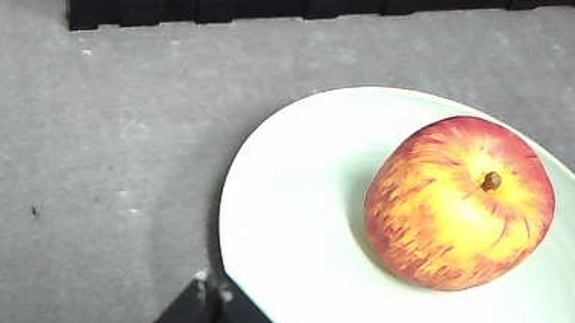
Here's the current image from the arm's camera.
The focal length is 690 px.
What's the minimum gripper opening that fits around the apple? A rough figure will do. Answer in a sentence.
The apple is roughly 8cm across.
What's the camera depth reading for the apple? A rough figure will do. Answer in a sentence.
The camera sees the apple at a depth of 28cm.
